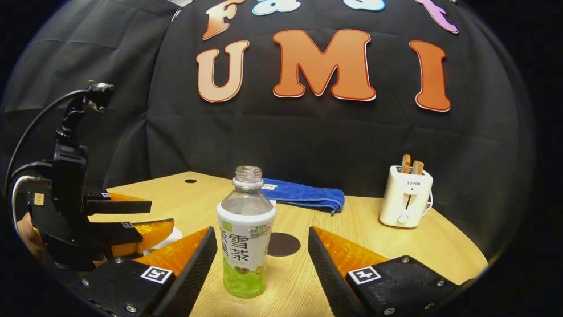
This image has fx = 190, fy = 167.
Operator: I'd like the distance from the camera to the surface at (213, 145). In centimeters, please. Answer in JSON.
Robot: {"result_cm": 79.1}
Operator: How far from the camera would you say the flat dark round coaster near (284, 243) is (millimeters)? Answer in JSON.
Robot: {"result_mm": 353}
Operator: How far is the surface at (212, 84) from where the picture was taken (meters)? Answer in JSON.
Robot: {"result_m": 0.742}
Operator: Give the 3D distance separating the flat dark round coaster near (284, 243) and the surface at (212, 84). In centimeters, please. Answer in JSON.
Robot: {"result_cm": 78.2}
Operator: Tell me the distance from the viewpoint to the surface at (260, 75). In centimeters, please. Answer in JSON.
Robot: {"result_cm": 66.2}
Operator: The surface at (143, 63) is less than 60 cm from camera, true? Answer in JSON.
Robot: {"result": false}
